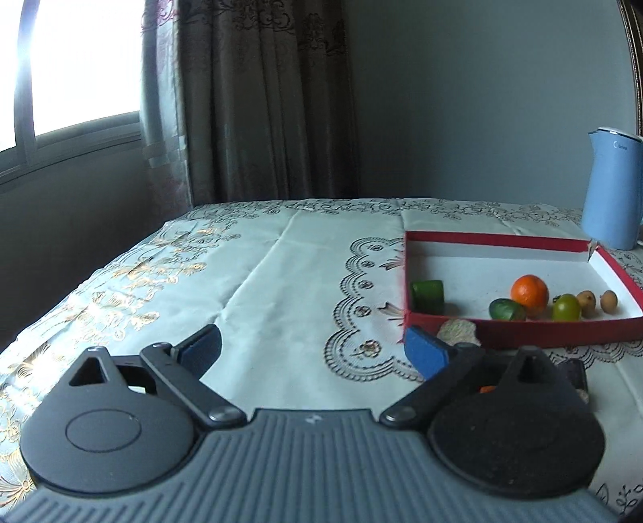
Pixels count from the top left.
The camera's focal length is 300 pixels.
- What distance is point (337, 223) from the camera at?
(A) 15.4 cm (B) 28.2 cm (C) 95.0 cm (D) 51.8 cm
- (D) 51.8 cm
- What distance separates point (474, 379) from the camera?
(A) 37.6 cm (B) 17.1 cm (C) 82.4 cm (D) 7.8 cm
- (D) 7.8 cm
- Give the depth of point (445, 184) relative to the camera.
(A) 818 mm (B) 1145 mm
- (B) 1145 mm
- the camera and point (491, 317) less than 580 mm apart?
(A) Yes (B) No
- (A) Yes
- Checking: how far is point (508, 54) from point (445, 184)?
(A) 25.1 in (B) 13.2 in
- (A) 25.1 in
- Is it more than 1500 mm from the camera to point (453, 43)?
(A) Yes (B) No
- (B) No
